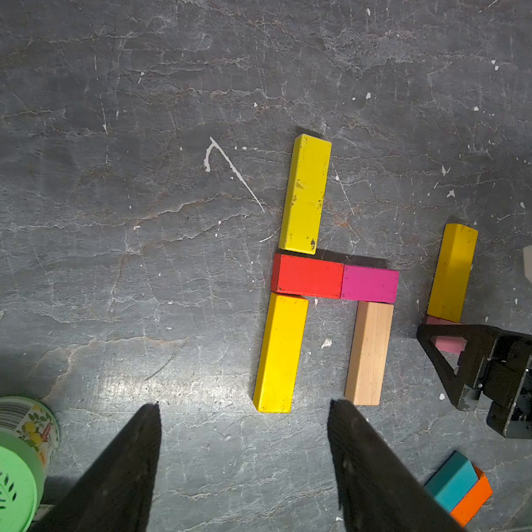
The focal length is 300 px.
tcp to the orange block at (x=478, y=495) along the approach axis, how far
A: 23 centimeters
B: 48 centimeters
C: 6 centimeters
D: 11 centimeters

D: 11 centimeters

how much sideways and how much vertical for the gripper to target the orange block at (x=478, y=495)
A: right 25 centimeters and down 27 centimeters
B: left 25 centimeters and up 27 centimeters
C: left 25 centimeters and down 27 centimeters
D: right 25 centimeters and up 27 centimeters

A: right 25 centimeters and down 27 centimeters

Gripper needs to go left or right to reach the short yellow block at (x=460, y=237)?
A: right
B: left

A: right

What forward advance puts the fingertips level with the short yellow block at (x=460, y=237)?
A: 11 centimeters
B: 21 centimeters

B: 21 centimeters

Given the gripper's current pointing direction, how far ahead of the fingertips is the short pink block at (x=369, y=283)?
A: 16 centimeters
B: 23 centimeters

A: 16 centimeters

